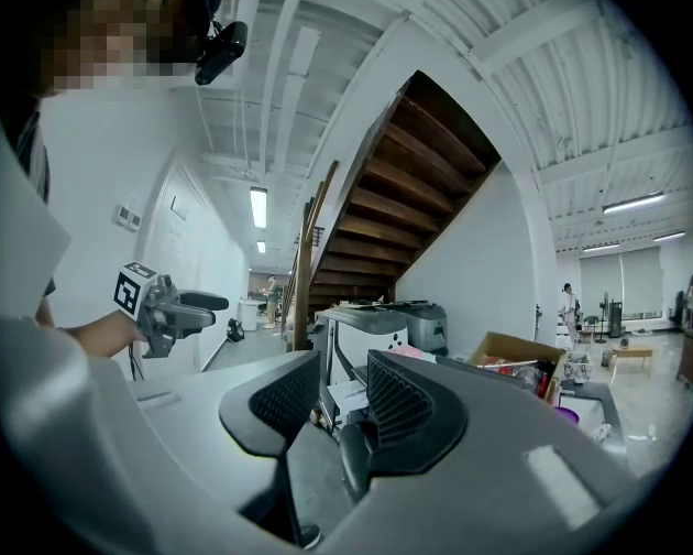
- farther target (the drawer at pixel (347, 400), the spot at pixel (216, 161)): spot at pixel (216, 161)
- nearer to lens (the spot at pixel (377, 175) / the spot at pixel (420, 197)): spot at pixel (377, 175)
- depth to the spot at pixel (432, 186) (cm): 135
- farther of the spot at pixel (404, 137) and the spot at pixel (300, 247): spot at pixel (300, 247)
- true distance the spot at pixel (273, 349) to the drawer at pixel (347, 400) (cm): 286
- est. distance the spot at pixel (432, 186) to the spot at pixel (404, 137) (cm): 61
